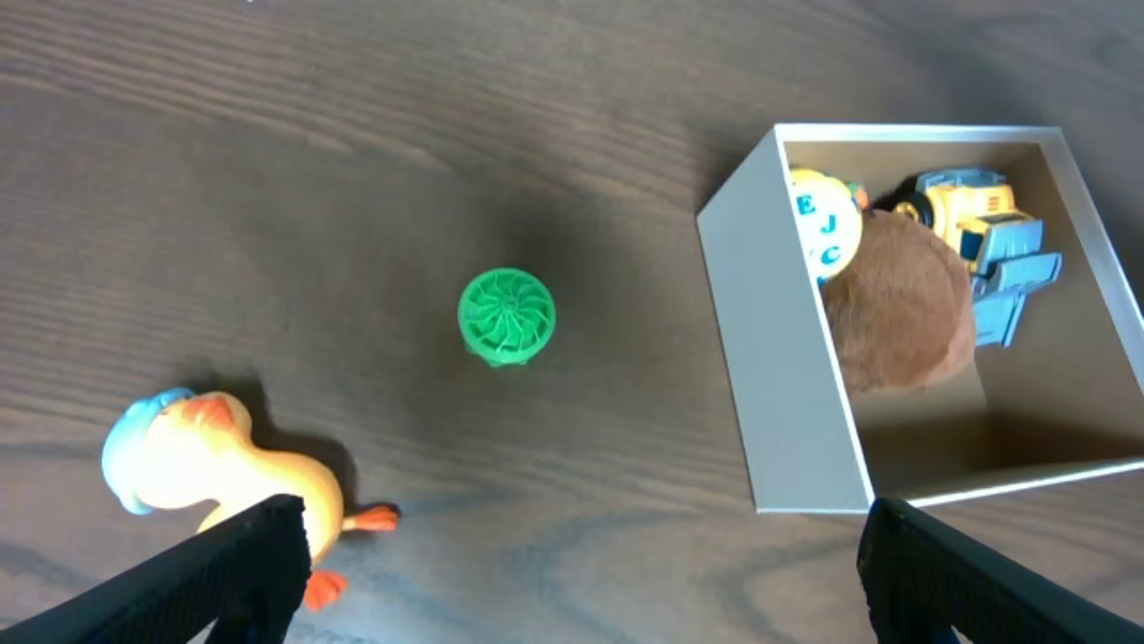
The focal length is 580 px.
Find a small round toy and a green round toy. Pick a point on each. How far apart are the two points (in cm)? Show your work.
Small round toy: pixel (824, 197), depth ≈ 29.3 cm
Green round toy: pixel (506, 310), depth ≈ 30.4 cm
Difference across the image ≈ 17.2 cm
Depth difference = 30.4 − 29.3 = 1.1 cm
Total distance = √(difference across the image² + depth difference²) = √(17.2² + 1.1²) = 17.2 cm
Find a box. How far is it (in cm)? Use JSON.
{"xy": [1030, 423], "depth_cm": 35.7}
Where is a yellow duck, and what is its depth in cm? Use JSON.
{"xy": [185, 458], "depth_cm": 24.2}
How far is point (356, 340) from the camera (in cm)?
31.4
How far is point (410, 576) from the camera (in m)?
0.285
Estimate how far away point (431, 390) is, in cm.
31.4
